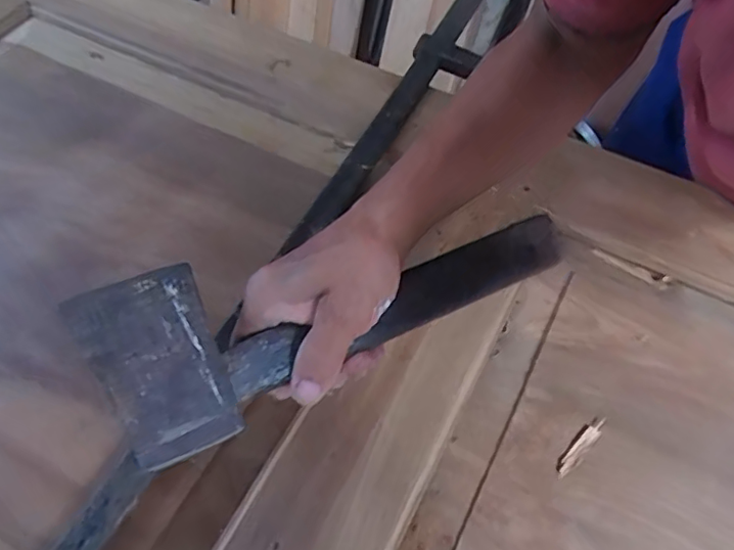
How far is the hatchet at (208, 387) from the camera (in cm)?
37.7
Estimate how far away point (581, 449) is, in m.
0.451
